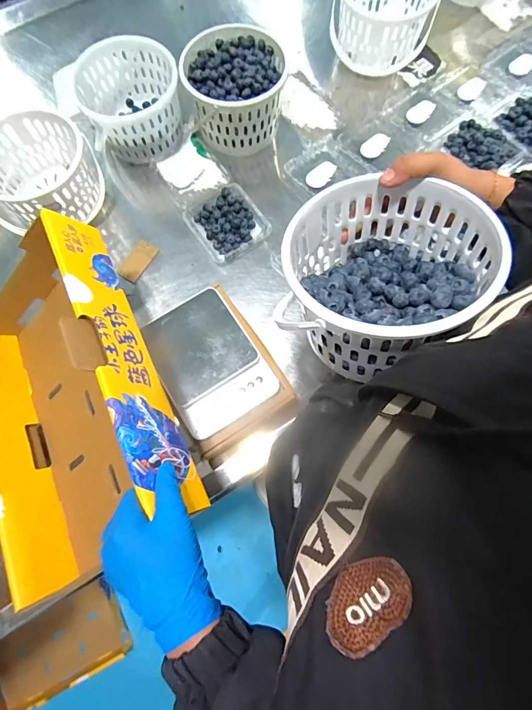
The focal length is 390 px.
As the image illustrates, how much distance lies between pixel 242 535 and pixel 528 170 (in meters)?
1.268

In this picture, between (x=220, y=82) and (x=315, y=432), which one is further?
(x=220, y=82)

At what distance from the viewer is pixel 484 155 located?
2.350 ft

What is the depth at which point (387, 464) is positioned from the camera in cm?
20.5

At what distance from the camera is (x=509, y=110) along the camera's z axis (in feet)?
2.435

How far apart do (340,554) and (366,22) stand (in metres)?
0.874

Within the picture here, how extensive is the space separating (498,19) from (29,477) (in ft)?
4.142

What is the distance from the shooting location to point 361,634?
15.8 cm

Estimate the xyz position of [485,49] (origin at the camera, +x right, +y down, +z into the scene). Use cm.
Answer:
(46.1, -64.0, 81.8)

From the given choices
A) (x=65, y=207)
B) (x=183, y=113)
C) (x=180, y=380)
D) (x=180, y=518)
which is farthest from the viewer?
(x=183, y=113)

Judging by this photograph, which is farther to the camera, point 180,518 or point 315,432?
point 315,432

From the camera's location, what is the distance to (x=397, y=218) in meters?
0.387

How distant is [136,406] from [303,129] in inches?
25.69

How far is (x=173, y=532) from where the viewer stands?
318mm

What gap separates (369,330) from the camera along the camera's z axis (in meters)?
0.279

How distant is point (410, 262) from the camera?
15.16 inches

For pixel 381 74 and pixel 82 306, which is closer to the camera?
pixel 82 306

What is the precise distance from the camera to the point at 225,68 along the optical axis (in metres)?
0.654

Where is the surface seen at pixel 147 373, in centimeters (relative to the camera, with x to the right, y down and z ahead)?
(-13.1, 2.0, 43.3)

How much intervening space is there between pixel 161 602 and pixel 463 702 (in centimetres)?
23.7

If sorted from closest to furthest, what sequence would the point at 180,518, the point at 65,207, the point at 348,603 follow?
the point at 348,603
the point at 180,518
the point at 65,207

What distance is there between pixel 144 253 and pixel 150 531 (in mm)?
506

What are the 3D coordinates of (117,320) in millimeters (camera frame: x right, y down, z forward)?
(-170, -39, 446)
